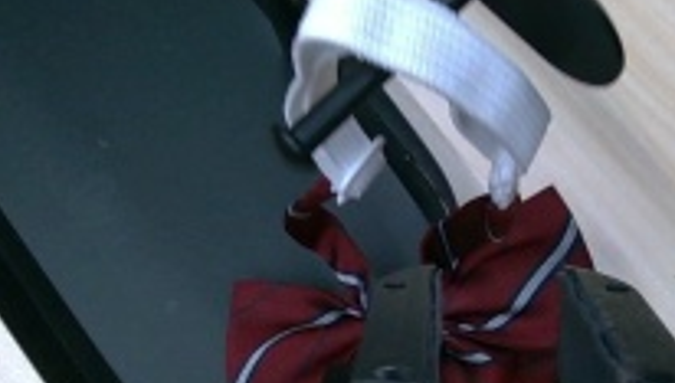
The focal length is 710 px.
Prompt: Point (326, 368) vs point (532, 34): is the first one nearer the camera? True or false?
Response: false

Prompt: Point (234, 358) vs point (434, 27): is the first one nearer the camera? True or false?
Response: false

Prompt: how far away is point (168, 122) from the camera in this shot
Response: 30.5 cm

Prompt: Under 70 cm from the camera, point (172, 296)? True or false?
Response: true

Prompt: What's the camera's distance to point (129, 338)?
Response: 28.0 cm

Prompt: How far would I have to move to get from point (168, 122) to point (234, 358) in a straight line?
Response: 10.8 cm

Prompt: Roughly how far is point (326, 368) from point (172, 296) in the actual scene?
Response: 7.9 cm

